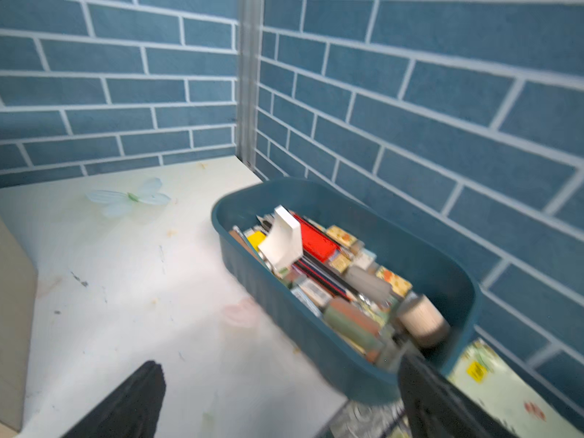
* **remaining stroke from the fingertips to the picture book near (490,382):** 6.8 centimeters
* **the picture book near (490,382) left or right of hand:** right
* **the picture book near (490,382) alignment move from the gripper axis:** right: 18.4 centimeters, down: 11.7 centimeters
